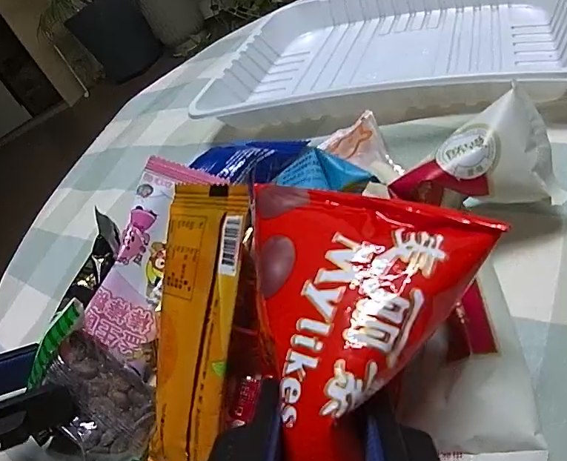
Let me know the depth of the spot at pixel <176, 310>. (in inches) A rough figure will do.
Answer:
Close to 6 in.
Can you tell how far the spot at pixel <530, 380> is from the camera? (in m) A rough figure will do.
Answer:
0.13 m, roughly.
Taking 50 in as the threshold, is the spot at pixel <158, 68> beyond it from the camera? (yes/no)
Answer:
Yes
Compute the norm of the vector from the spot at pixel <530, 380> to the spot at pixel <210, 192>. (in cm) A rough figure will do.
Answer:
They're about 13 cm apart.
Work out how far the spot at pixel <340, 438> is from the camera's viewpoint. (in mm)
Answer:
94 mm from the camera.
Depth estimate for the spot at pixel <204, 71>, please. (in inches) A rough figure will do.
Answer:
The spot at pixel <204, 71> sits about 19 in away.
